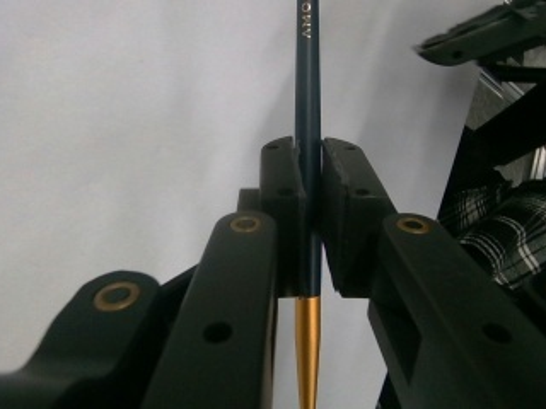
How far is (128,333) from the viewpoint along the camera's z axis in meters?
0.06

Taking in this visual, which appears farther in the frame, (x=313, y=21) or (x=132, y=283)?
(x=313, y=21)

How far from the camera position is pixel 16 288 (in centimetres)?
12.8

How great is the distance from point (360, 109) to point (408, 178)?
4.6cm

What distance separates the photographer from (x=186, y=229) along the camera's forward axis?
0.15 meters

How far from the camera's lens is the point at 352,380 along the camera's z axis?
0.538 feet

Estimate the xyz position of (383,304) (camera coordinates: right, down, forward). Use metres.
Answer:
(0.025, 0.023, 0.084)

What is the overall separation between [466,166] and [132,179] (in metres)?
0.26

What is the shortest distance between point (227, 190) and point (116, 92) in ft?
0.20

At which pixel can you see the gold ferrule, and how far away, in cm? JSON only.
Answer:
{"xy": [307, 339], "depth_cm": 10.1}

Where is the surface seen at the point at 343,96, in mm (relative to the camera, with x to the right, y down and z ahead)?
(38, -58, 196)

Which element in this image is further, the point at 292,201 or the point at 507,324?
the point at 292,201

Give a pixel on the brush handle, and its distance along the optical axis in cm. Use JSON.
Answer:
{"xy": [307, 69], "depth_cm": 9.9}

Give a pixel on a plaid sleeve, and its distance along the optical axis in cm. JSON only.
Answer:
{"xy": [540, 230], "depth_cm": 22.6}

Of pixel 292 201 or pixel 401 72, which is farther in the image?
pixel 401 72

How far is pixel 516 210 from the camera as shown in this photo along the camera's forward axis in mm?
239

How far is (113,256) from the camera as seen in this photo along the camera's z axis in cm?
14.1

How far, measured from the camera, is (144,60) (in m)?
0.16

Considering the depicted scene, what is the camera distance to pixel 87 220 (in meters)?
0.14

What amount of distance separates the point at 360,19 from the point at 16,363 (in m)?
0.23
